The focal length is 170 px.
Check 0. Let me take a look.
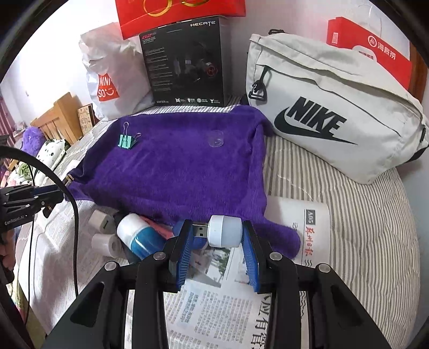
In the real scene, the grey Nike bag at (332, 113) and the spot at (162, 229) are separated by 27.9 cm, point to point.
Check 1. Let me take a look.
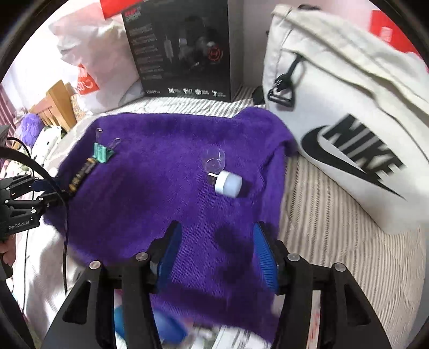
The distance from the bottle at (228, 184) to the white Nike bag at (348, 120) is 14.0 cm.
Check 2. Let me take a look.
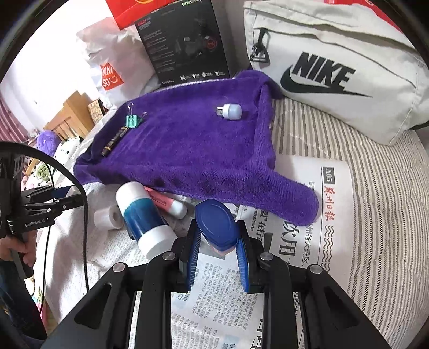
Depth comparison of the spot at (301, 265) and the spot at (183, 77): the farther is the spot at (183, 77).
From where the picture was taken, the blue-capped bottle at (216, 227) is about 9.9 cm away.
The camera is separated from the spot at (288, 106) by 23.4 cm.
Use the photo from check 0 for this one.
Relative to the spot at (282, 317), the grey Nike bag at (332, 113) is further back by 14.3 cm.
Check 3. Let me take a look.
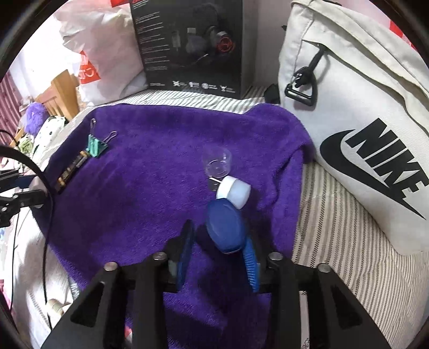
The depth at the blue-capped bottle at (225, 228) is 10.3 cm.
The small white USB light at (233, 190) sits 12.7 cm from the camera.
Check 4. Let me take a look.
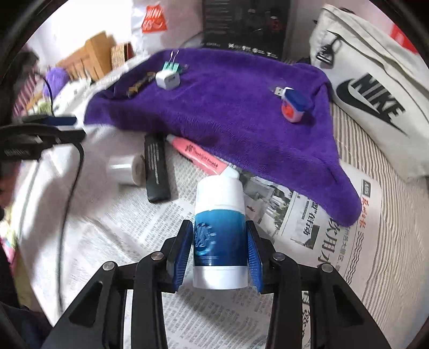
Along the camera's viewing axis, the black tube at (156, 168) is 14.5 cm out.
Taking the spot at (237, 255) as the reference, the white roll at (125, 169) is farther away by 4.2 cm.
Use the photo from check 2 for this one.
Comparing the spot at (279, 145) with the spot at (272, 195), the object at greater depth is the spot at (279, 145).
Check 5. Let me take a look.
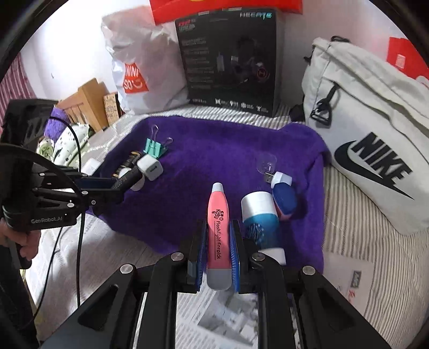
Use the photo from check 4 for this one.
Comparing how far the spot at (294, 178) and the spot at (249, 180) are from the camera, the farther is the spot at (249, 180).
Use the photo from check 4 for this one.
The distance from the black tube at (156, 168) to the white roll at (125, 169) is 3.0 cm.
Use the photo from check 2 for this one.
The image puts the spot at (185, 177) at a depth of 14.9 cm.
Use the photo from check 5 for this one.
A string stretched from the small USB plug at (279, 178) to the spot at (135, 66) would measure 35.1 cm.
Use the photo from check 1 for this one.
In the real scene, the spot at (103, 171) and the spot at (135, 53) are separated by 24.8 cm, point to point.
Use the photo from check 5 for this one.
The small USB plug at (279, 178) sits 18.8 cm from the camera.
